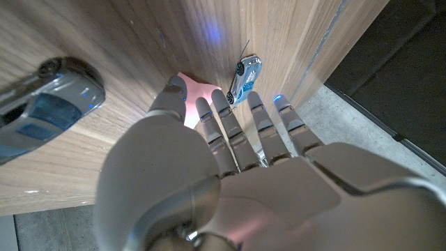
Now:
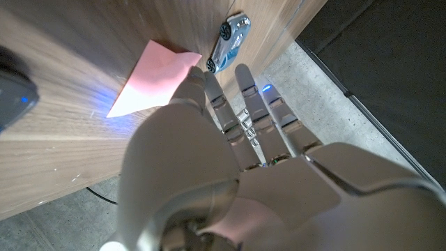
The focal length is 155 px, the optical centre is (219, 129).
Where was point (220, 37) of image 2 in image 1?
[236, 74]
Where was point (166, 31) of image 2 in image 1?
[191, 66]
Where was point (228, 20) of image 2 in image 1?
[242, 60]
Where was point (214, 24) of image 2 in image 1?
[230, 64]
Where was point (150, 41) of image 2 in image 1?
[179, 73]
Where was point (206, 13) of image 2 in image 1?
[222, 55]
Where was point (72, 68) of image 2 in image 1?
[126, 87]
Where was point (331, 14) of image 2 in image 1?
[360, 59]
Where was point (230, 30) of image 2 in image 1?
[243, 67]
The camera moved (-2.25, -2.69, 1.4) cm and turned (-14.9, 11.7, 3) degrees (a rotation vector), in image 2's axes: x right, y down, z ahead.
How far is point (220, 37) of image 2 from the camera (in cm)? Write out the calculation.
In image 1: (236, 74)
Lens distortion: small, but non-square pixels can throw off triangulation
Estimated depth ≈ 16.5 cm
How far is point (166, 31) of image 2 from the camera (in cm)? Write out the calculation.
In image 1: (191, 66)
Lens distortion: small, but non-square pixels can throw off triangulation
Estimated depth ≈ 10.9 cm
